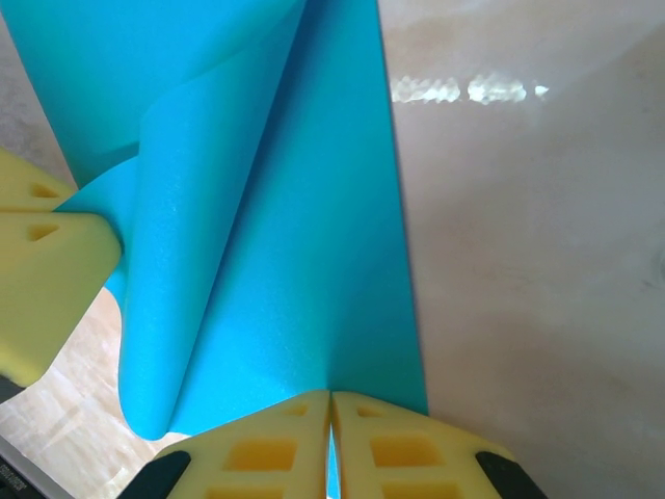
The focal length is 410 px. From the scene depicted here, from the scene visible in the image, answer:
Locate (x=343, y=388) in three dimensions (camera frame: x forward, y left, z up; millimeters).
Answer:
(87, -2, -29)

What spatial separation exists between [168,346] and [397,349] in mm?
53

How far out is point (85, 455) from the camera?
8.48 inches

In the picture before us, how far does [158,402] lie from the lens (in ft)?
0.363

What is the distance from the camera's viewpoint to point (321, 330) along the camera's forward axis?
0.084m

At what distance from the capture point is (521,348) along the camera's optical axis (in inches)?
2.56

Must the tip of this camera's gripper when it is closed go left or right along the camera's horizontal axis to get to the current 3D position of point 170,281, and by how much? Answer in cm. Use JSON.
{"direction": "left", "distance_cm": 3.3}

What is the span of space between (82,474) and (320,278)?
0.243 meters

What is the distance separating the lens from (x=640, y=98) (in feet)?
0.152

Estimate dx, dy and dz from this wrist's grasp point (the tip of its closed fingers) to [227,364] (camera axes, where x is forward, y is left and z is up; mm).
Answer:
(12, 28, 7)

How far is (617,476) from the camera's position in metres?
0.064

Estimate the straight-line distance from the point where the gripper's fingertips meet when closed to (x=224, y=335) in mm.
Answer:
32

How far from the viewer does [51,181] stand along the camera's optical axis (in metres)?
0.096

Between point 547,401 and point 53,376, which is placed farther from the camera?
point 53,376

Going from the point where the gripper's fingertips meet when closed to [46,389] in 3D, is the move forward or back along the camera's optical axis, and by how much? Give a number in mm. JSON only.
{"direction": "forward", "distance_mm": 117}

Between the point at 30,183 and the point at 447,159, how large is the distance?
9.3 centimetres

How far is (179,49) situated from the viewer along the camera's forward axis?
3.06 inches

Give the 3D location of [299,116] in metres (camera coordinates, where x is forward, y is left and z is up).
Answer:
(0.068, 0.006, 0.023)

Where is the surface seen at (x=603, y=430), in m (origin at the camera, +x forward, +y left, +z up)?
(0.063, -0.042, -0.027)

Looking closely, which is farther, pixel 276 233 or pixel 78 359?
pixel 78 359

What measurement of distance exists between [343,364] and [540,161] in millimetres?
53

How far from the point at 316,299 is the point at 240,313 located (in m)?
0.023

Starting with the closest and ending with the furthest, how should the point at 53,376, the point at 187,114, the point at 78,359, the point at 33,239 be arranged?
the point at 187,114, the point at 33,239, the point at 78,359, the point at 53,376

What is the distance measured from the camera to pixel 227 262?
3.58 inches

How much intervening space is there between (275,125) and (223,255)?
1.30 inches

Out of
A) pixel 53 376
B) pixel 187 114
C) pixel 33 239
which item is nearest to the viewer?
pixel 187 114

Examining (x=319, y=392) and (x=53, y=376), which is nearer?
(x=319, y=392)
